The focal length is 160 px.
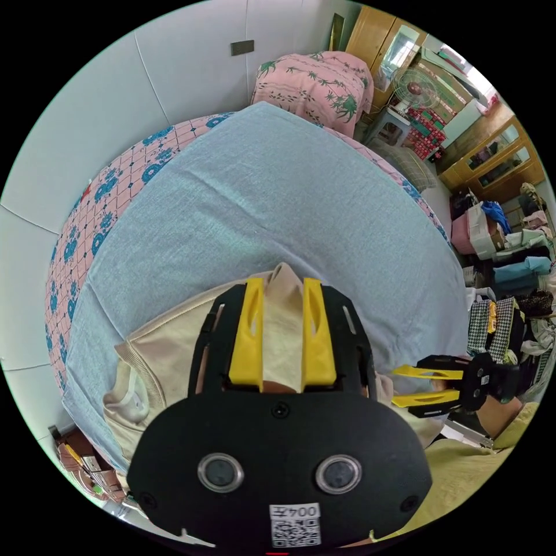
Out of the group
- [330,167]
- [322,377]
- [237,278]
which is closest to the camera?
[322,377]

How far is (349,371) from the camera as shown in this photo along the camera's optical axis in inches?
2.46

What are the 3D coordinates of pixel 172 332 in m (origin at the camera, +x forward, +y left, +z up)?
(0.181, 0.141, -0.066)

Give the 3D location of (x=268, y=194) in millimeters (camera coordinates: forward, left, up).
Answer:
(217, 17, 126)

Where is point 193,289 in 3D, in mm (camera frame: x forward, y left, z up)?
(188, 108, -9)

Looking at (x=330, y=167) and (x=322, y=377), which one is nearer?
(x=322, y=377)

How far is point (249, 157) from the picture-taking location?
22.3 cm

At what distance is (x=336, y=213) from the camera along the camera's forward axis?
0.219m

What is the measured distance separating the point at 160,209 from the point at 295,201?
8.48 inches

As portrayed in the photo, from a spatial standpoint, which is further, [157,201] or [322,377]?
[157,201]

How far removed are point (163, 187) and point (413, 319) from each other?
1.549ft

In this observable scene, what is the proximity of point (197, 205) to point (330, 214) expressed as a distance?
197 mm

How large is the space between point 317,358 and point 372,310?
16.5 centimetres

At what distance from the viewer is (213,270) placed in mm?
194

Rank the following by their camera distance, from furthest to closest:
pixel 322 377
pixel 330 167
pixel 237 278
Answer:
pixel 330 167 → pixel 237 278 → pixel 322 377

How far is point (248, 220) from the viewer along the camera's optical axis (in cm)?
21.1

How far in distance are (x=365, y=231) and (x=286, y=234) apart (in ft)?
0.396

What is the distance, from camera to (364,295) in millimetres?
201

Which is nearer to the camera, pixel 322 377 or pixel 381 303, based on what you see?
pixel 322 377

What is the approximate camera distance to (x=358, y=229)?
0.219m

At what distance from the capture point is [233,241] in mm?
205

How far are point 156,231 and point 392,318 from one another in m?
0.369

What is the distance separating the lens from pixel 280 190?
219mm
